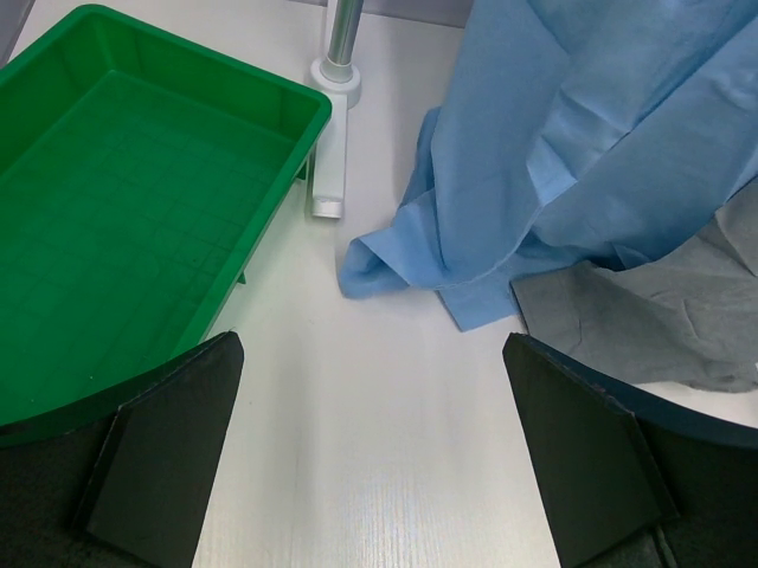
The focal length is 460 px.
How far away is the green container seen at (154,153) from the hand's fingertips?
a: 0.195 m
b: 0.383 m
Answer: b
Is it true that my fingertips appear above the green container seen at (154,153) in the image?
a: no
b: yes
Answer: a
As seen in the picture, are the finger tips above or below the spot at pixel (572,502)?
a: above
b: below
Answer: a
